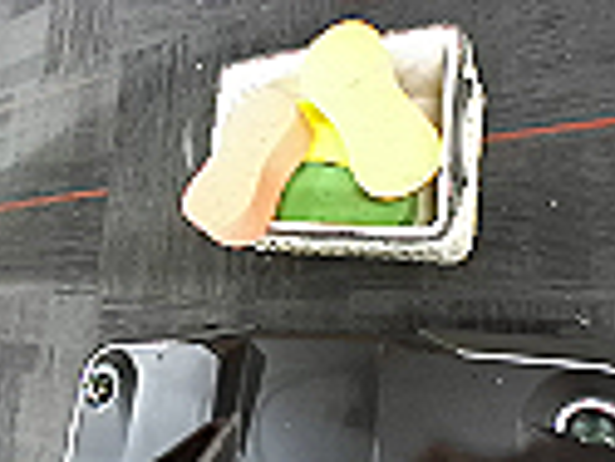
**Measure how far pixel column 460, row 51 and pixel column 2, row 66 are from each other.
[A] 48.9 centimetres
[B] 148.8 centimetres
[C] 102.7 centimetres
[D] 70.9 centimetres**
B

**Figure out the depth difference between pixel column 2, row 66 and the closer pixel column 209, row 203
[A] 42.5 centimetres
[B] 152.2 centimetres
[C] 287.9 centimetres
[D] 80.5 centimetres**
D

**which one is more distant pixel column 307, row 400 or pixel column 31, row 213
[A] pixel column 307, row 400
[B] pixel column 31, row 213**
B

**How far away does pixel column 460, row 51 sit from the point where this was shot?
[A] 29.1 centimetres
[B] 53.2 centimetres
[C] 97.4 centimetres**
B

